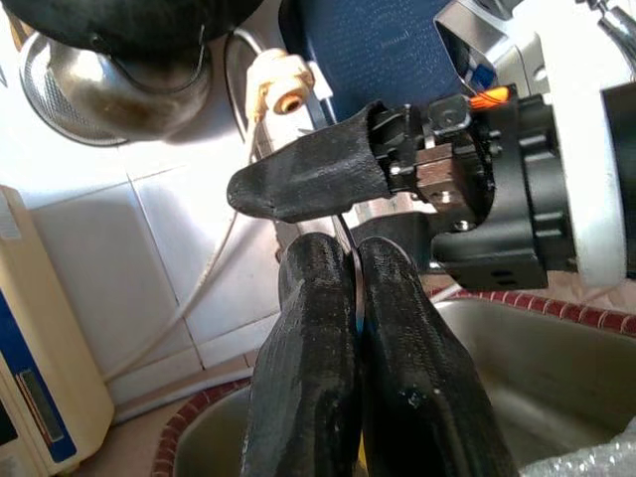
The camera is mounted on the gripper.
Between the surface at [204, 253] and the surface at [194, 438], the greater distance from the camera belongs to the surface at [204, 253].
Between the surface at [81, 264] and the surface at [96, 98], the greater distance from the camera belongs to the surface at [81, 264].
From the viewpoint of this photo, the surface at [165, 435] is 41.2 cm away.
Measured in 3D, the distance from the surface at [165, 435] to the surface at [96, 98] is 35.9 cm.
